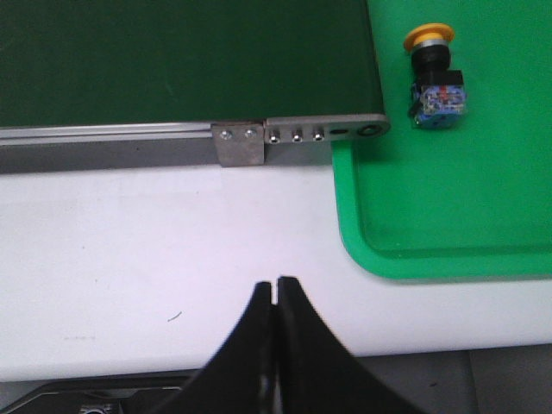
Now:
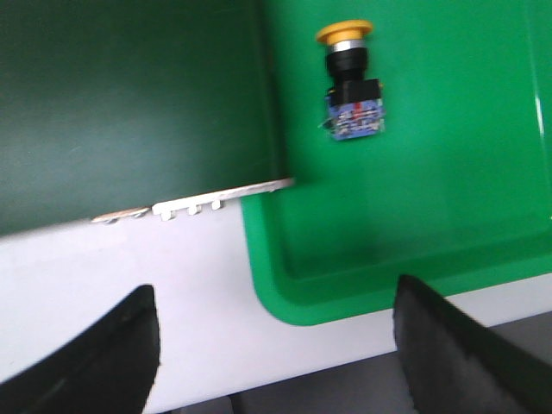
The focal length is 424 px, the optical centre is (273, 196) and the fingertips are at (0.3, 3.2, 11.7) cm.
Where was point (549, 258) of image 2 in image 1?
out of view
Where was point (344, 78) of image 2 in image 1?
[429, 69]
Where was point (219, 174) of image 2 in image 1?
[326, 101]
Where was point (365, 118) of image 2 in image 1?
[451, 99]
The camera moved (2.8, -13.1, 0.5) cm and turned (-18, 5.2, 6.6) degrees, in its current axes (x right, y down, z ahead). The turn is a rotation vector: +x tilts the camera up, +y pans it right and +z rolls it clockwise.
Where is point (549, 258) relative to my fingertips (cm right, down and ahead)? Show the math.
In image 1: out of view, so can't triangulate
Estimated depth ~ 30.3 cm
Right of the camera ~ 19.6 cm
Down from the camera ~ 4.3 cm
From the fingertips = (right, down, depth) - fingertips = (19.6, 4.3, 30.3) - (0.3, 3.2, 11.7) = (19.3, 1.1, 18.6) cm
Between the fingers? no
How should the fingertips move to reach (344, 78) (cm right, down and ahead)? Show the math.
In image 1: (429, 69)
Lens distortion: small
Corrected for the turn = (429, 69) rotated by (18, -5.2, -6.6) degrees = (383, -109)
Shift in y = -109 - 78 = -187 px
Pixels from centre = -109 - 196 = -305 px
Depth = (focal length * move down - pixels from centre * move ahead) / shift = (424 * (-13.1) - (-305) * 0.5) / (-187) = (-5554.4 - (-152.5)) / (-187) = -5401.9 / (-187) = 28.9 cm
Right of the camera = (x - centre x) * depth / focal length = (344 - 273) * 28.9 / 424 = 4.8 cm
Down from the camera = (y - centre y) * depth / focal length = (78 - 196) * 28.9 / 424 = -8.0 cm
From the fingertips = (right, down, depth) - fingertips = (4.8, -8.0, 28.9) - (0.3, 3.2, 11.7) = (4.5, -11.2, 17.2) cm
Between the fingers? no
